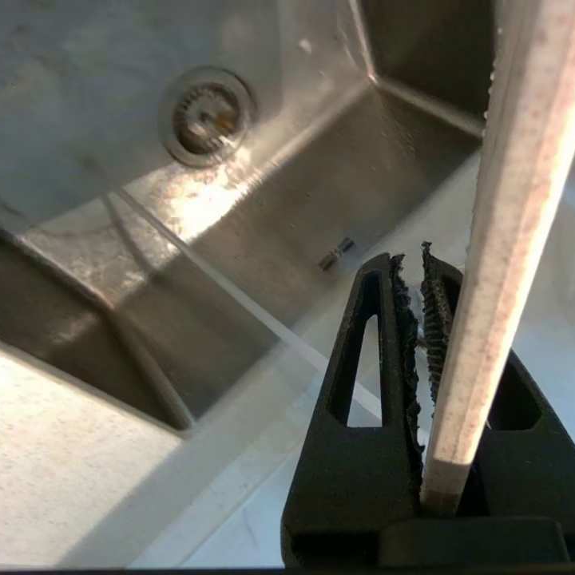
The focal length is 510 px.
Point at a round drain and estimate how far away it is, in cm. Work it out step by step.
Location: (208, 109)
Endpoints: (181, 162), (227, 71)
Apparent span = sqrt((227 - 181)**2 + (162 - 71)**2) = 102 px
Actual span ~ 11.7 cm
Depth = focal length * actual span / apparent span = 510 * 11.7 / 102 = 58.5 cm
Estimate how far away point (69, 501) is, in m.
0.451
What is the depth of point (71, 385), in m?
0.391
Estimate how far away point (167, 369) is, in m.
0.580
